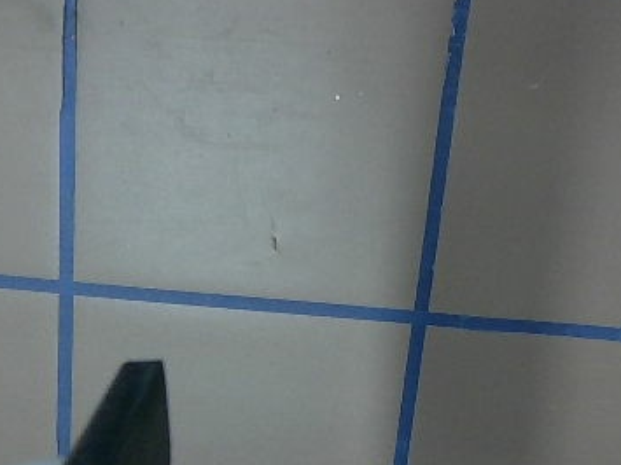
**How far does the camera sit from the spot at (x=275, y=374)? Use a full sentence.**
The z-distance from the camera to the spot at (x=275, y=374) is 58.8 cm.

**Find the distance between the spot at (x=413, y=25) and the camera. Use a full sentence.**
The camera is separated from the spot at (x=413, y=25) by 49.9 cm.

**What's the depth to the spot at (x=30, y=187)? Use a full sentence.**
The z-distance from the camera to the spot at (x=30, y=187) is 54.9 cm.

